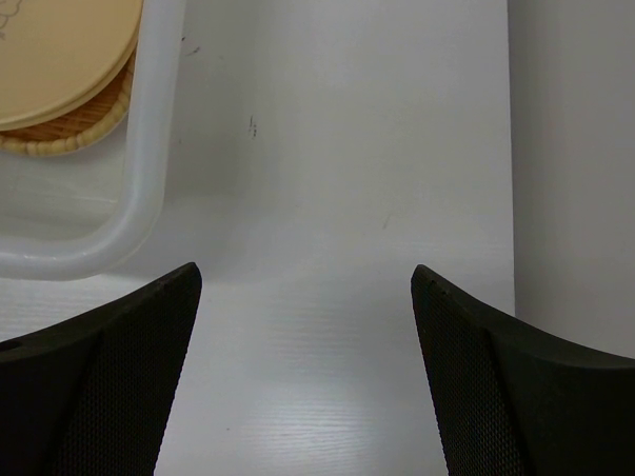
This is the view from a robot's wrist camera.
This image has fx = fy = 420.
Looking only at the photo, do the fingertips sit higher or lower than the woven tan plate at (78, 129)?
lower

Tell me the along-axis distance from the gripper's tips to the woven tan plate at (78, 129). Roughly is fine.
14 centimeters

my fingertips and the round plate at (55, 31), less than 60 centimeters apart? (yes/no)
yes

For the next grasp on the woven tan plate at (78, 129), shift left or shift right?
left

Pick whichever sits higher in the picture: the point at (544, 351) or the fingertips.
the fingertips

